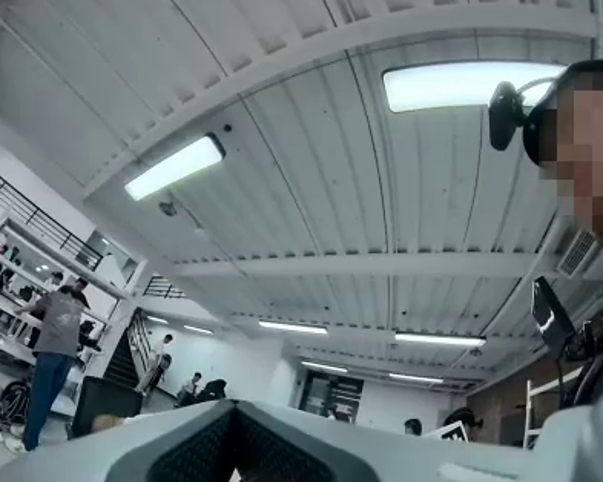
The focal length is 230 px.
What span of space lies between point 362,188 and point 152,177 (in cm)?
165.2

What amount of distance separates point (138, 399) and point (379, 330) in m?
3.667

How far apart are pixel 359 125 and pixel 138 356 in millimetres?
7068

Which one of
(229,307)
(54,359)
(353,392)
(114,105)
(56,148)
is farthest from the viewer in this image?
(353,392)

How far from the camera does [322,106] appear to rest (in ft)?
4.773

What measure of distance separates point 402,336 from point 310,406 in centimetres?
446.3

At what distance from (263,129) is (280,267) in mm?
1617

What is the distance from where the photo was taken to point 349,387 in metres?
5.932

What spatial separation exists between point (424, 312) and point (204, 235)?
2987mm

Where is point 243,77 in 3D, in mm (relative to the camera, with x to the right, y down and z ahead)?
(-271, -942, 1201)

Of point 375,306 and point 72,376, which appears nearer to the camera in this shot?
point 72,376

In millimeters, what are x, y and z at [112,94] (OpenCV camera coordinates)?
(-1385, -1286, 1362)

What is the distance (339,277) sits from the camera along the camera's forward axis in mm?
2906

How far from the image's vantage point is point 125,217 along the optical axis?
271.0 centimetres

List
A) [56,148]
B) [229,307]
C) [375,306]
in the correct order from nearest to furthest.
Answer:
[56,148]
[375,306]
[229,307]

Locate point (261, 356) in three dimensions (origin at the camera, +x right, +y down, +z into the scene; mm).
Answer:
(-874, 2830, 5167)

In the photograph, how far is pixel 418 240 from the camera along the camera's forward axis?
7.141 feet

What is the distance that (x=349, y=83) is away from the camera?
1.322 m

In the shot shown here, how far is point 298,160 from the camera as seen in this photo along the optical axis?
5.877ft

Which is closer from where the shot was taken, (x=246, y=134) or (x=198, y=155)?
(x=198, y=155)

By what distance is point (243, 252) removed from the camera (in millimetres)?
2904

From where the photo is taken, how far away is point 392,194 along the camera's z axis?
73.74 inches

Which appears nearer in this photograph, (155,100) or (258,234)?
(155,100)
